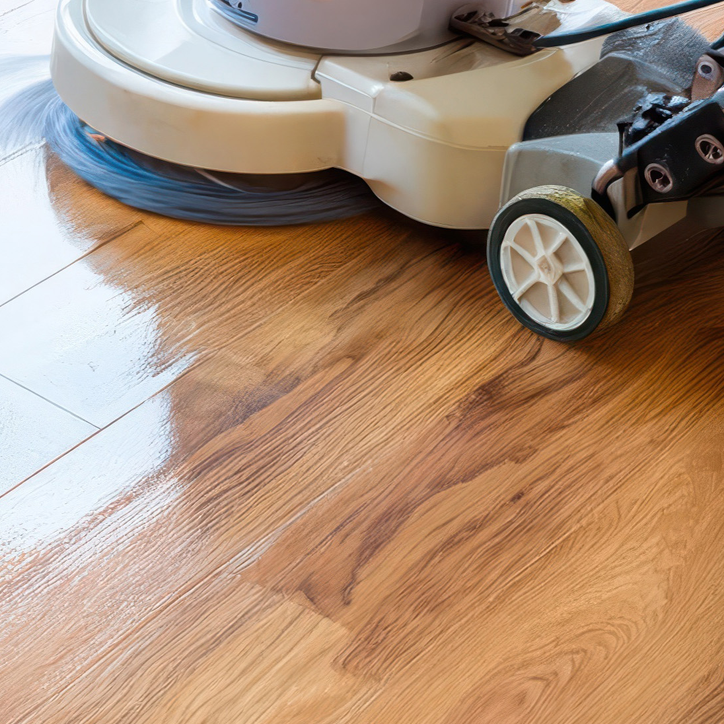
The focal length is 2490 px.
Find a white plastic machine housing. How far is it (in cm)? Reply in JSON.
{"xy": [301, 94], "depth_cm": 198.3}
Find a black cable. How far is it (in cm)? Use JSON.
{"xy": [647, 17], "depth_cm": 198.9}
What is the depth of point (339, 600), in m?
1.719
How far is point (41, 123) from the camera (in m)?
2.123
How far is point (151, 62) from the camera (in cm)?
199.5
